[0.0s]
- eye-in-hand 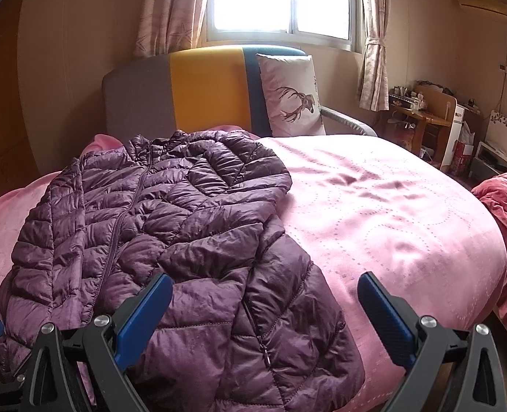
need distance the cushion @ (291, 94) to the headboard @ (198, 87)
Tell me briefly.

Looks like 44.5 cm.

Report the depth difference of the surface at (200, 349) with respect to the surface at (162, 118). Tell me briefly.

Close to -81.9 cm.

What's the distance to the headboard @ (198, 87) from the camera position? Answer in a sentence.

The depth is 94.9 cm.

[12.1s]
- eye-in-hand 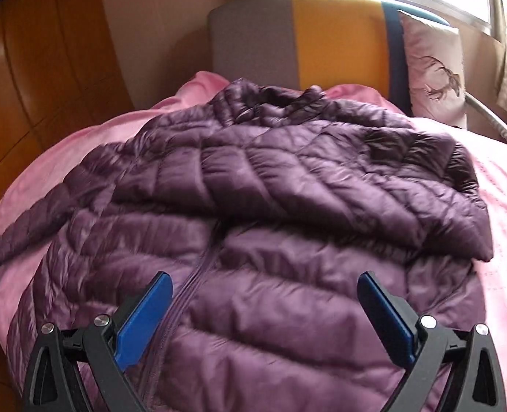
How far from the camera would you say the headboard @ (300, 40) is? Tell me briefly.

Roughly 68.8 cm.

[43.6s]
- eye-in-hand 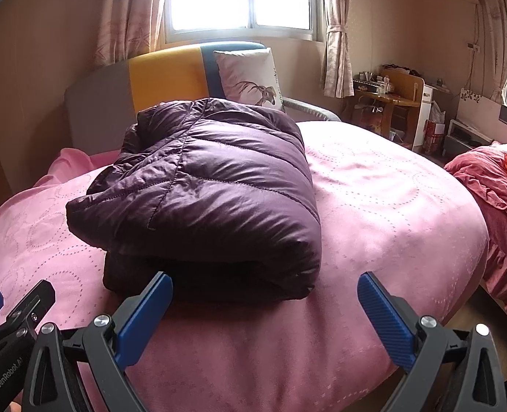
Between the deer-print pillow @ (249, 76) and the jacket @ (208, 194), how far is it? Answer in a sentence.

It's about 100.3 cm.

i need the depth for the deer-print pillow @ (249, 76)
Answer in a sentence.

That's 93.9 cm.

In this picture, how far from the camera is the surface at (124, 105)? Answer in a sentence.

Its depth is about 84.5 cm.

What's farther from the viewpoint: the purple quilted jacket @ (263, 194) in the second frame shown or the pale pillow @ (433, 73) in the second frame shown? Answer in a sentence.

The pale pillow is more distant.

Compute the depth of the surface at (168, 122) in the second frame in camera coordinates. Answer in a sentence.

The surface at (168, 122) in the second frame sits about 29.1 cm away.

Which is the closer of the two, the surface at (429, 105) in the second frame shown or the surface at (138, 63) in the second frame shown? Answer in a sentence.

That would be the surface at (429, 105) in the second frame shown.

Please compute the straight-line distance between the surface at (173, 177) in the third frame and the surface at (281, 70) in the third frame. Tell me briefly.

roughly 150.7 cm

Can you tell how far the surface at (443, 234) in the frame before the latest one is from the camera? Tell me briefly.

Depth: 12.3 cm.

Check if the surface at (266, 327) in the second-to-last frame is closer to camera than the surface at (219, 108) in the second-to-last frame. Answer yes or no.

Yes

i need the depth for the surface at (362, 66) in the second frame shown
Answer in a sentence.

The camera is 68.9 cm from the surface at (362, 66) in the second frame shown.

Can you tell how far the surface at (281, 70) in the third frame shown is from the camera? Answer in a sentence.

It's roughly 132.2 cm from the lens.

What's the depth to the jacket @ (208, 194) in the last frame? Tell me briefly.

Somewhere near 13.6 cm.

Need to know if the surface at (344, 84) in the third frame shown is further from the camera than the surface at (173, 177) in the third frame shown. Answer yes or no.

Yes

